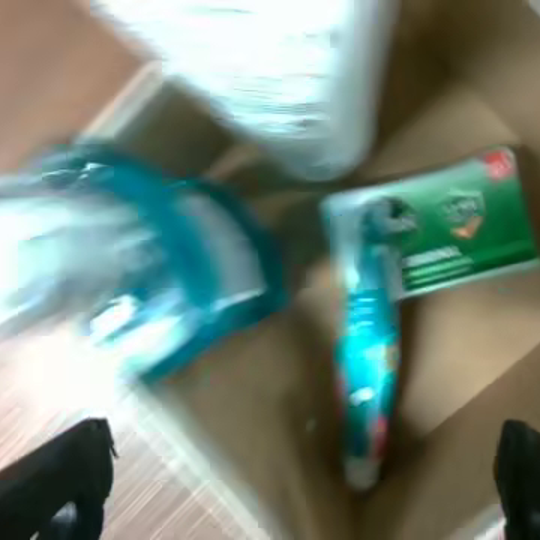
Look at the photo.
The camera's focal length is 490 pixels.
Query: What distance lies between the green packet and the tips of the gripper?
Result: 15.4 cm
